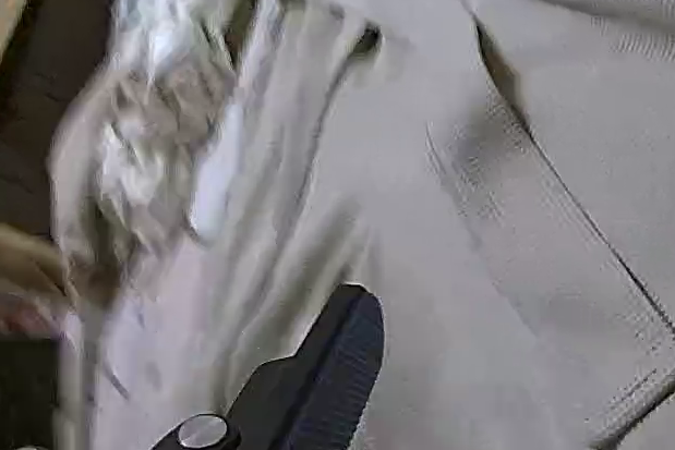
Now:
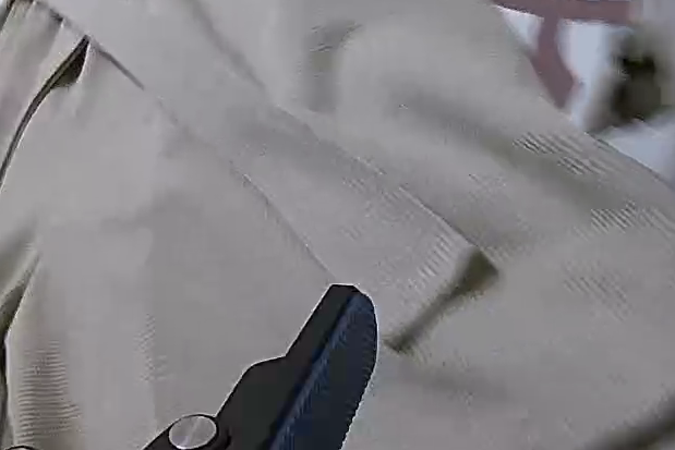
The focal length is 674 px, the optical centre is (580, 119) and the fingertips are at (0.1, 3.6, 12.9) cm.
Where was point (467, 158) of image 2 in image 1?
out of view
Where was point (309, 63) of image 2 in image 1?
out of view
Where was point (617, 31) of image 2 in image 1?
out of view
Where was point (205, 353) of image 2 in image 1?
[580, 274]
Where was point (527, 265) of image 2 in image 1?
out of view
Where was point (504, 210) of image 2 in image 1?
out of view
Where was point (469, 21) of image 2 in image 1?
out of view
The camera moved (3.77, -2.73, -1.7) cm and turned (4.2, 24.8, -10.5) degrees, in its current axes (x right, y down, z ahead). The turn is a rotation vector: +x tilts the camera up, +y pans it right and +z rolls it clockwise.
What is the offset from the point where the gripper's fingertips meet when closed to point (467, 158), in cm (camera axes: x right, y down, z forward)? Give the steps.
Match in image 1: out of view, so can't triangulate
Estimated depth ~ 19.4 cm
Right of the camera = (x - centre x) * depth / focal length = (467 - 580) * 19.4 / 674 = -3.3 cm
Down from the camera = (y - centre y) * depth / focal length = (158 - 119) * 19.4 / 674 = 1.1 cm
Offset = (right, down, depth) - fingertips = (-3.3, 1.1, 19.4) - (0.1, 3.6, 12.9) = (-3.4, -2.5, 6.5) cm
Is that point where the fingertips would close? no
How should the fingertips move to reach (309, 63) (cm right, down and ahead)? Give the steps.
Match in image 1: out of view, so can't triangulate
Estimated depth ~ 24.1 cm
Right of the camera ~ -10.3 cm
Down from the camera ~ -2.1 cm
Offset = (right, down, depth) - fingertips = (-10.3, -2.1, 24.1) - (0.1, 3.6, 12.9) = (-10.4, -5.7, 11.2) cm
Is that point where the fingertips would close? no
